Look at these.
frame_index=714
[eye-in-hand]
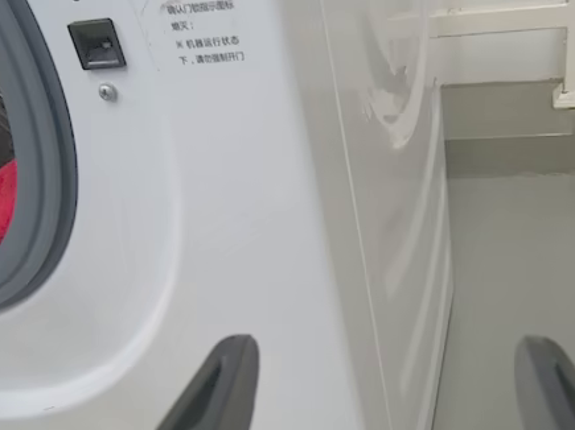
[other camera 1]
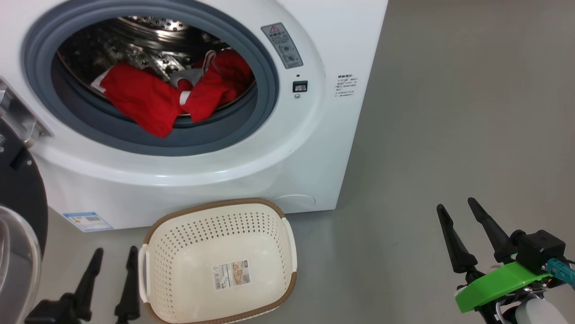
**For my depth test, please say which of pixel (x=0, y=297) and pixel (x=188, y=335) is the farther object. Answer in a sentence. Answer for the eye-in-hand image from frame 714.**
Pixel (x=0, y=297) is deeper.

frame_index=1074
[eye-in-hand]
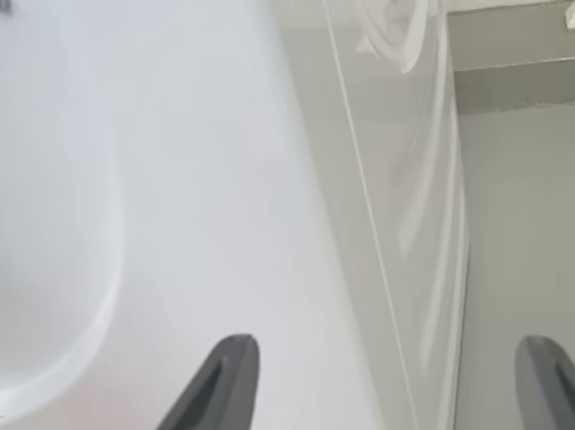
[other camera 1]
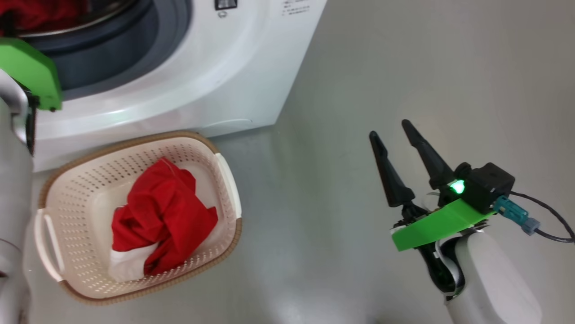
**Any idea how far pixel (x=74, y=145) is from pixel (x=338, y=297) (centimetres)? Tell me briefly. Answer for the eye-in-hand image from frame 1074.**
Best guess: 11.0 cm.

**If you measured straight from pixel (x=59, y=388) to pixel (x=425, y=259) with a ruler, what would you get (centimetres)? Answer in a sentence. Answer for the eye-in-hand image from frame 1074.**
It comes to 20.1 cm.

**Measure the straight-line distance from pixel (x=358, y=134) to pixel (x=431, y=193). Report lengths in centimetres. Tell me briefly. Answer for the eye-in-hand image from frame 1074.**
~15.1 cm

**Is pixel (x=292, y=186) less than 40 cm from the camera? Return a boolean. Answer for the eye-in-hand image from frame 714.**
True

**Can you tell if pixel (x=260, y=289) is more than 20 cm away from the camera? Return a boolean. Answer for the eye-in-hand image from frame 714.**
True

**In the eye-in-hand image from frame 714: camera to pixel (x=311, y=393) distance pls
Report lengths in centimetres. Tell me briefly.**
34.4 cm or so.

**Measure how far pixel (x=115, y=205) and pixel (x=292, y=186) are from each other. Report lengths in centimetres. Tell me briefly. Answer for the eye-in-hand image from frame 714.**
About 10.8 cm apart.

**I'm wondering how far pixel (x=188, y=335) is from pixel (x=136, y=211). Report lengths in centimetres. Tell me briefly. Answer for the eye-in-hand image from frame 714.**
Best guess: 7.0 cm.

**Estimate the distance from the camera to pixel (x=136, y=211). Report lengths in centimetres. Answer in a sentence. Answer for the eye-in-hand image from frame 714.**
The depth is 33.6 cm.

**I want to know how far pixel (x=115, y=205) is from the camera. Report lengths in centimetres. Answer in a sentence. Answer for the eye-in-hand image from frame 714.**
I'd estimate 34.0 cm.

